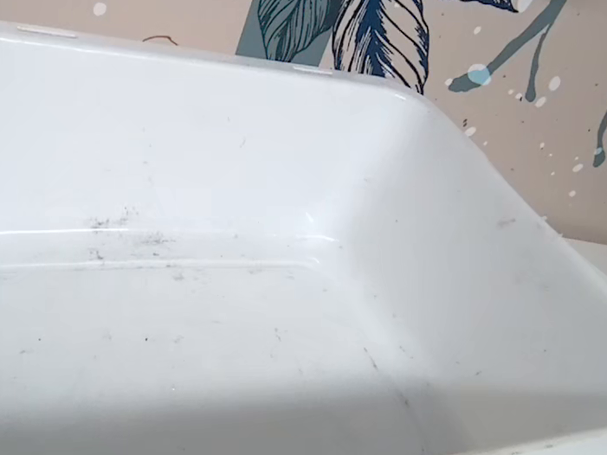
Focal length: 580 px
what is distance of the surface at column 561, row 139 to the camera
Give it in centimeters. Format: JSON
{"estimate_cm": 72.8}
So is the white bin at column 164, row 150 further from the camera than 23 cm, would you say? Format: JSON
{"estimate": true}
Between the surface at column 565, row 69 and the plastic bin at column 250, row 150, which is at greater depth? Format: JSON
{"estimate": "surface at column 565, row 69"}
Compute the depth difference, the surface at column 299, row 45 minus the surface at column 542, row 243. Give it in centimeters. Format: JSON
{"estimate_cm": 13.5}
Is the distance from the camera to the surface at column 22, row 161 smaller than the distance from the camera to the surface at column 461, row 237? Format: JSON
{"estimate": true}
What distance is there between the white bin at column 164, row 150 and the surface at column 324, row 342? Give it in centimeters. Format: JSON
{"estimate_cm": 18.8}
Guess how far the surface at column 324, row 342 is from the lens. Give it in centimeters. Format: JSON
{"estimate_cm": 47.1}
